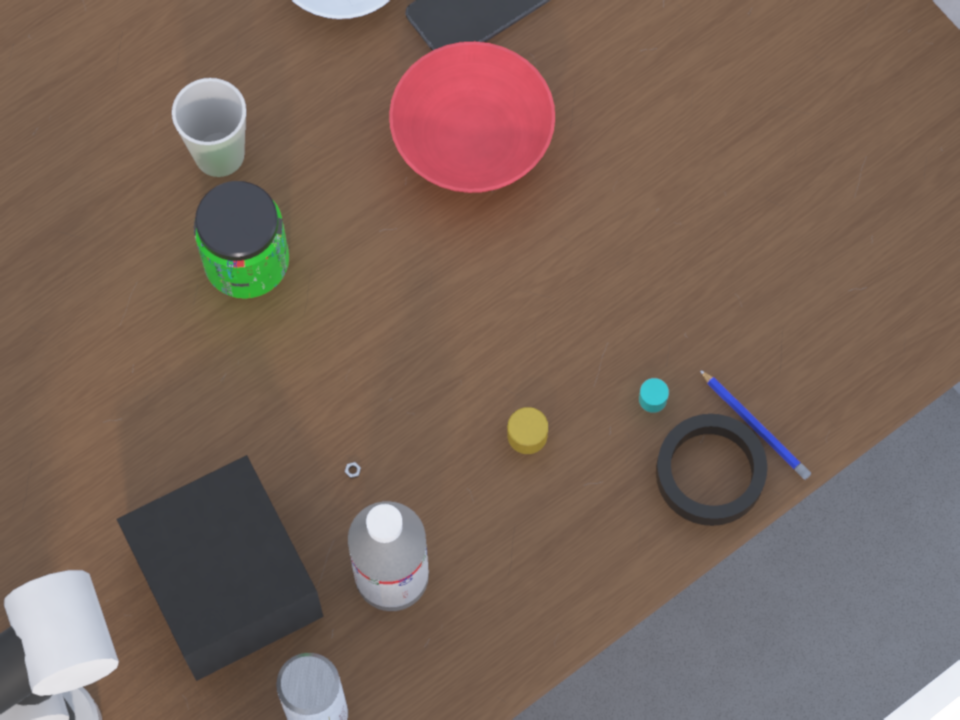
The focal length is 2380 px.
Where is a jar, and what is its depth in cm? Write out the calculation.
Location: (241, 239)
Endpoints: (199, 250), (283, 229)
Size in the image = √((283 - 199)² + (250 - 229)²) = 87 px
Actual size ≈ 7.9 cm
Distance from the camera = focal length × actual size / size in the image = 2380 × 7.9 / 87 = 216.1 cm
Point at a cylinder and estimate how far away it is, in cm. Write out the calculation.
Location: (527, 430)
Endpoints: (527, 407), (527, 453)
Size in the image = 453 - 407 = 46 px
Actual size ≈ 4.2 cm
Distance from the camera = focal length × actual size / size in the image = 2380 × 4.2 / 46 = 217.3 cm
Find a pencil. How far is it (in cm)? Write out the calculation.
Location: (757, 426)
Endpoints: (701, 371), (808, 476)
Size in the image = √((808 - 701)² + (476 - 371)²) = 150 px
Actual size ≈ 14.0 cm
Distance from the camera = focal length × actual size / size in the image = 2380 × 14.0 / 150 = 222.1 cm
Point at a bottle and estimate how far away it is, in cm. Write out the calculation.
Location: (389, 555)
Endpoints: (351, 559), (426, 552)
Size in the image = √((426 - 351)² + (559 - 552)²) = 75 px
Actual size ≈ 6.4 cm
Distance from the camera = focal length × actual size / size in the image = 2380 × 6.4 / 75 = 203.1 cm
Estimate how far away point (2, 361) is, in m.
2.237
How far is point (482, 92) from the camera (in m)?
2.325
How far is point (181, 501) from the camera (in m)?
2.092
